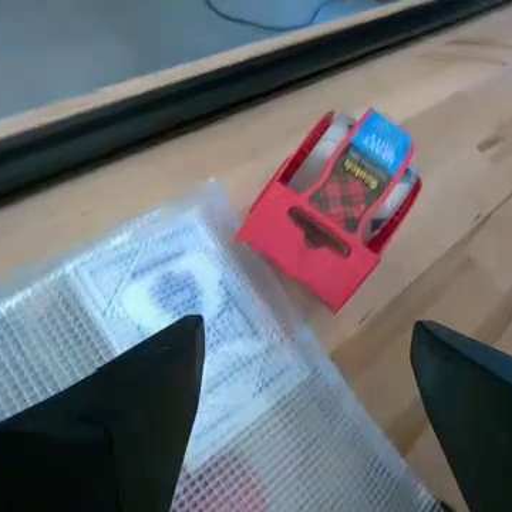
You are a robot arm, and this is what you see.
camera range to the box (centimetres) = 20.0
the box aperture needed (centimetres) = 6.1
